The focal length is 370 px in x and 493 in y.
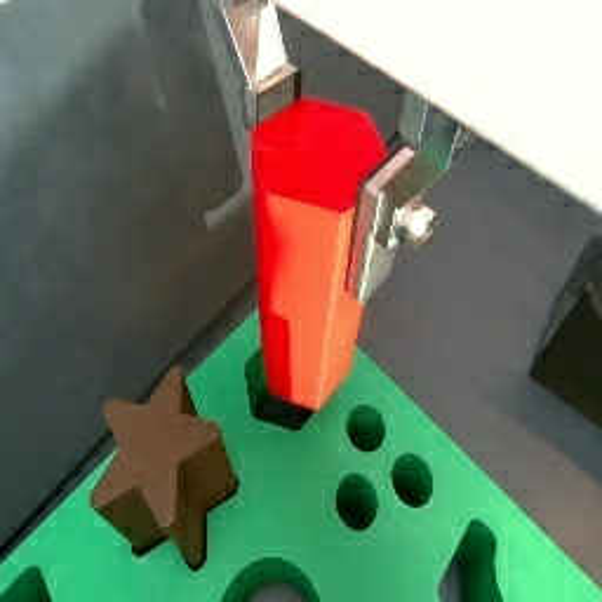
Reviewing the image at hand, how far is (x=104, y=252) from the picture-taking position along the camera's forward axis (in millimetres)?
259

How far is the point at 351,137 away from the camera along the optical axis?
0.131m

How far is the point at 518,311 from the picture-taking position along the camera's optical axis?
309 millimetres

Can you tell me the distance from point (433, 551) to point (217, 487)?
0.108m

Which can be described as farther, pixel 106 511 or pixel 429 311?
pixel 429 311

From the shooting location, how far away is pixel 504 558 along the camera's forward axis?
176mm

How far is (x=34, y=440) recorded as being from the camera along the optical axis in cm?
23.4

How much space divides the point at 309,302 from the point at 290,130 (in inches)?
1.87

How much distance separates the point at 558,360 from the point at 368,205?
231mm

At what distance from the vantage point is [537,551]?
0.582ft

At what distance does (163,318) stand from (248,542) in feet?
0.485

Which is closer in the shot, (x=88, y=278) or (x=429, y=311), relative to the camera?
(x=88, y=278)

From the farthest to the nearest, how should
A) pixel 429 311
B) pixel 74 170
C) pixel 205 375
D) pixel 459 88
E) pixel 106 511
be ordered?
pixel 429 311 → pixel 74 170 → pixel 205 375 → pixel 106 511 → pixel 459 88

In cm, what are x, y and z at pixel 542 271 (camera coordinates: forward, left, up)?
(33.0, -22.4, 2.2)

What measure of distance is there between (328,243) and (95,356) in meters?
0.205

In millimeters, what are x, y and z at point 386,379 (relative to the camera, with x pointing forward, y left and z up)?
(224, -57, -35)

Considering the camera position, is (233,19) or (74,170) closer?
(233,19)

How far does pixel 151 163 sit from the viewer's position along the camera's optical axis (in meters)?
0.277

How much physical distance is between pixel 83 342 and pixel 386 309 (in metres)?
0.233

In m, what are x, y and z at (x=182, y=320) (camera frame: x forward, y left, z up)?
(0.288, 0.087, -0.010)

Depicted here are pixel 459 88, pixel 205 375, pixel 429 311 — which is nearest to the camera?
pixel 459 88

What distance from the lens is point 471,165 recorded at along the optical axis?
1.338 feet

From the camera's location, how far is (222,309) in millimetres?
307
